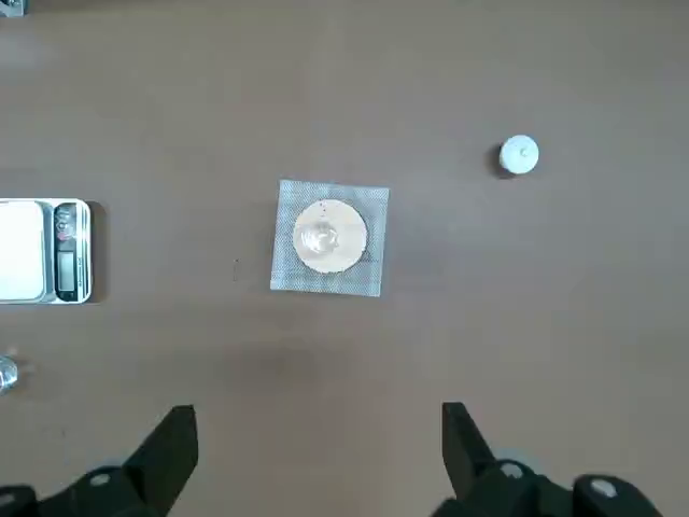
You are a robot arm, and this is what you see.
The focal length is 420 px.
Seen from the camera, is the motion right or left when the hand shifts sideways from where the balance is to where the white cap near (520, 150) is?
right

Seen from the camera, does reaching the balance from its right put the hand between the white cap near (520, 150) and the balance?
yes

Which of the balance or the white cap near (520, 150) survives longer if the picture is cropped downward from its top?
the balance

